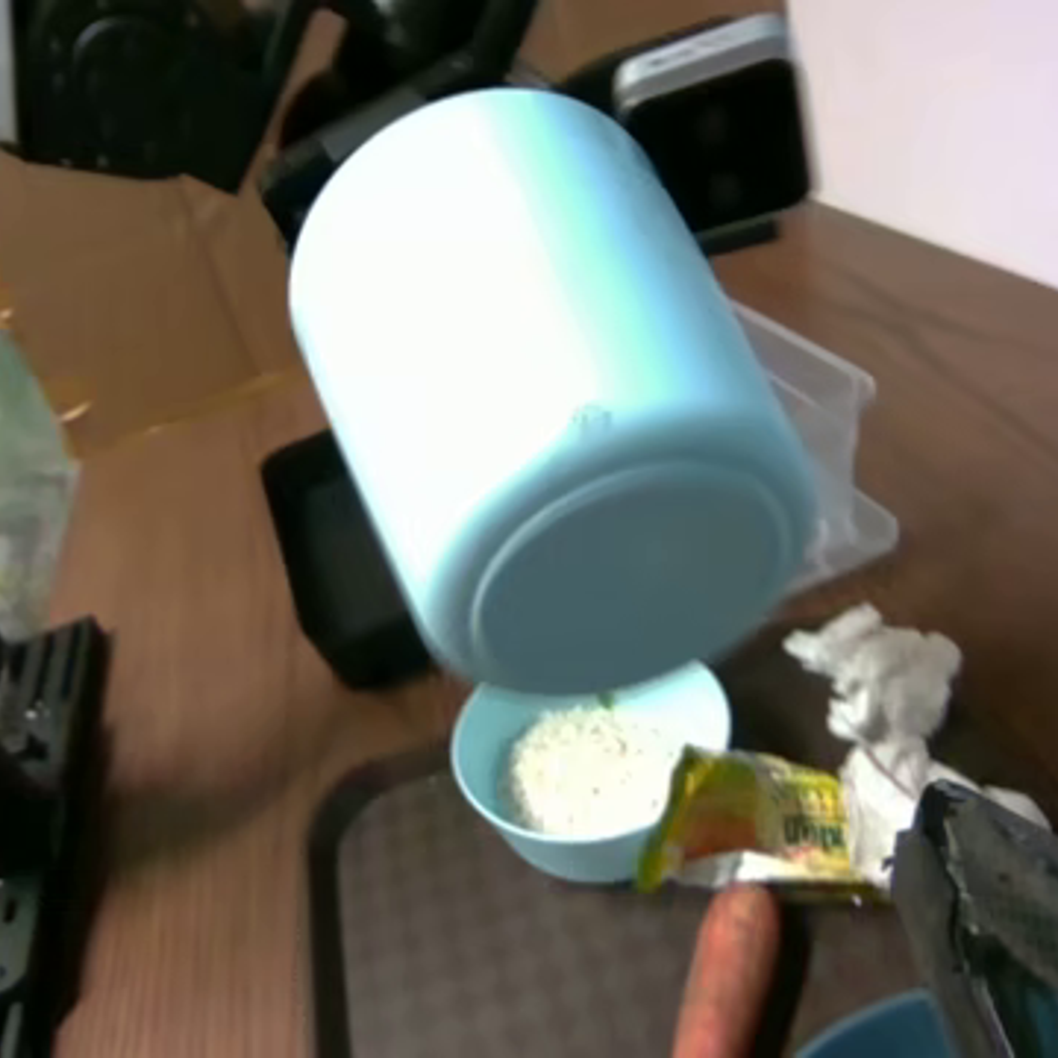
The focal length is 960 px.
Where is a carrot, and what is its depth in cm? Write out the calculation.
Location: (736, 950)
Edges: (690, 965), (768, 983)
Size in the image = √((768 − 690)² + (983 − 965)²) = 80 px
Real size ≈ 2.6 cm
Depth = focal length × real size ÷ size in the image = 960 × 2.6 ÷ 80 = 31.2 cm
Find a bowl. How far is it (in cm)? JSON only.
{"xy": [671, 709], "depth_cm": 43.9}
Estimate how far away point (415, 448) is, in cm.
13.4
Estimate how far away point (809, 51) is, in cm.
88.4
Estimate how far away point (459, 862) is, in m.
0.43
